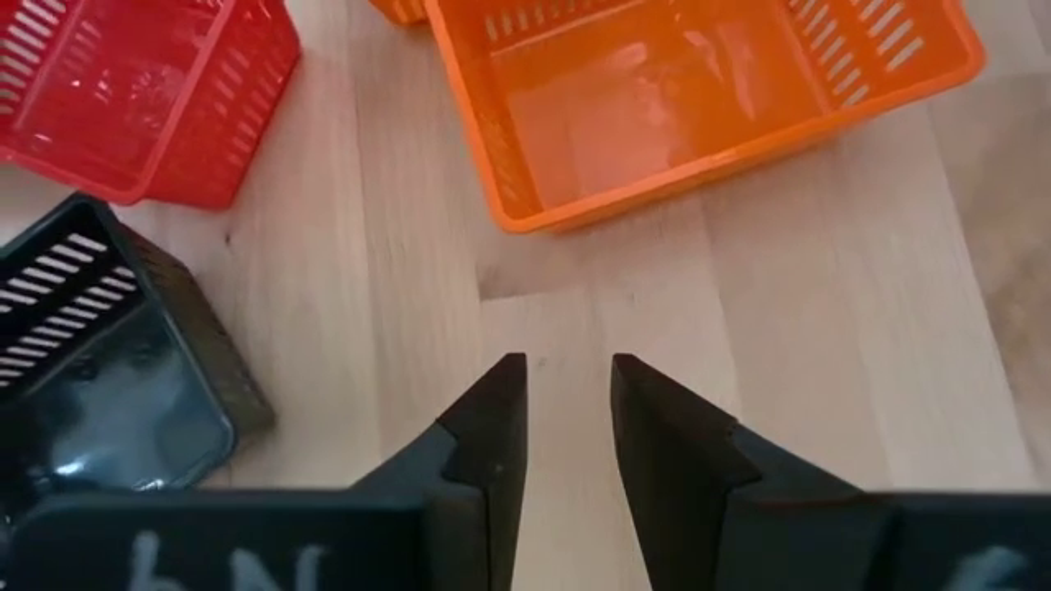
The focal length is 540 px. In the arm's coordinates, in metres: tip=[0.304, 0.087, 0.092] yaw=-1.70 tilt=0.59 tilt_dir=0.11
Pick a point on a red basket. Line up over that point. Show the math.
Red basket: at (143, 81)
Spot straight below the gripper: (593, 397)
Gap right in the image ≈ -0.203 m
Gap up in the image ≈ 0.145 m
Image right, in the arm's axes = (cos(yaw), sin(yaw)) = (cos(-1.70), sin(-1.70)) = (-0.129, -0.992)
Image up, in the arm's axes = (-sin(yaw), cos(yaw)) = (0.992, -0.129)
Move = gap right × image right + gap up × image up = -0.203 × (-0.129, -0.992) + 0.145 × (0.992, -0.129) = (0.170, 0.183) m
New position = tip + move = (0.304, 0.087) + (0.170, 0.183) = (0.474, 0.270) m
Length of the move = √(0.170² + 0.183²) = 0.250 m
Lined up already (within 0.02 m)? 0.250 ≥ 0.02, so no
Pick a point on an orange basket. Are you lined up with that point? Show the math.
Orange basket: at (633, 97)
Spot straight below the gripper: (593, 397)
Gap right in the image ≈ 0.020 m
Gap up in the image ≈ 0.122 m
Image right, in the arm's axes = (cos(yaw), sin(yaw)) = (cos(-1.70), sin(-1.70)) = (-0.129, -0.992)
Image up, in the arm's axes = (-sin(yaw), cos(yaw)) = (0.992, -0.129)
Move = gap right × image right + gap up × image up = 0.020 × (-0.129, -0.992) + 0.122 × (0.992, -0.129) = (0.118, -0.036) m
New position = tip + move = (0.304, 0.087) + (0.118, -0.036) = (0.422, 0.051) m
Length of the move = √(0.118² + (-0.036)²) = 0.123 m
Lined up (within 0.02 m)? 0.123 ≥ 0.02, so no
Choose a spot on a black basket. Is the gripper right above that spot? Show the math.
Black basket: at (133, 404)
Spot straight below the gripper: (593, 397)
Gap right in the image ≈ -0.195 m
Gap up in the image ≈ -0.003 m
Image right, in the arm's axes = (cos(yaw), sin(yaw)) = (cos(-1.70), sin(-1.70)) = (-0.129, -0.992)
Image up, in the arm's axes = (-sin(yaw), cos(yaw)) = (0.992, -0.129)
Move = gap right × image right + gap up × image up = -0.195 × (-0.129, -0.992) + (-0.003) × (0.992, -0.129) = (0.022, 0.194) m
New position = tip + move = (0.304, 0.087) + (0.022, 0.194) = (0.326, 0.281) m
Length of the move = √(0.022² + 0.194²) = 0.195 m
Lined up (within 0.02 m)? 0.195 ≥ 0.02, so no
